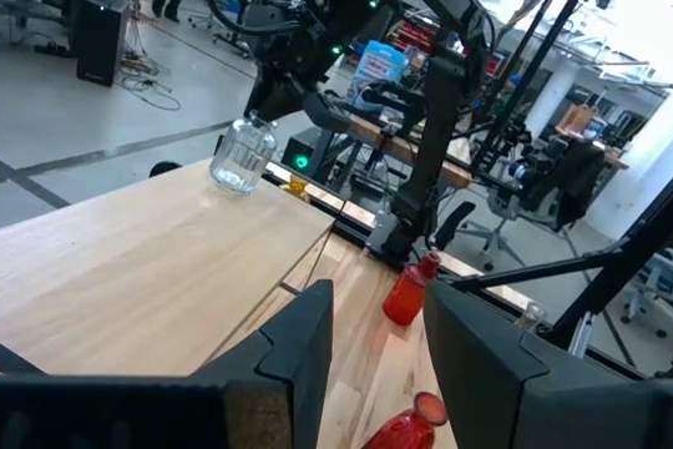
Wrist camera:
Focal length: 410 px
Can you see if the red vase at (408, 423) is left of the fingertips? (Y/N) N
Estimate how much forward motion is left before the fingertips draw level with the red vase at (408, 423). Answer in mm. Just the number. 213
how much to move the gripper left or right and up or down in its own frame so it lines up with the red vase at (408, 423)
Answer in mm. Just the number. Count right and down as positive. 49, 263
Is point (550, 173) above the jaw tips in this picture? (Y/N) Y
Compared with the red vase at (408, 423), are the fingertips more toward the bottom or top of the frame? top
